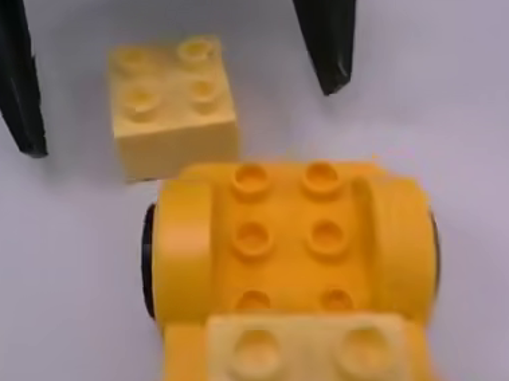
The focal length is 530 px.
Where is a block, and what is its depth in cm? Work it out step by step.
Position in the image: (169, 91)
Opposite edges: (112, 116), (232, 100)
Apparent span = sqrt((232 - 112)^2 + (116 - 100)^2) = 121 px
Physical span ≈ 3.1 cm
Depth = focal length * physical span / apparent span = 530 * 3.1 / 121 = 13.6 cm
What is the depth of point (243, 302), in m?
0.099
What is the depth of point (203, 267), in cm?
9.5
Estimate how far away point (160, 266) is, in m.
0.096
